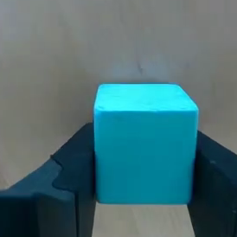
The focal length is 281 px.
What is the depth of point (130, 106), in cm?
8.1
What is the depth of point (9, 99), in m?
0.123
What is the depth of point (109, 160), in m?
0.081
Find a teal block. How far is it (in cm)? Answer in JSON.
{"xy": [145, 142], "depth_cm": 8.0}
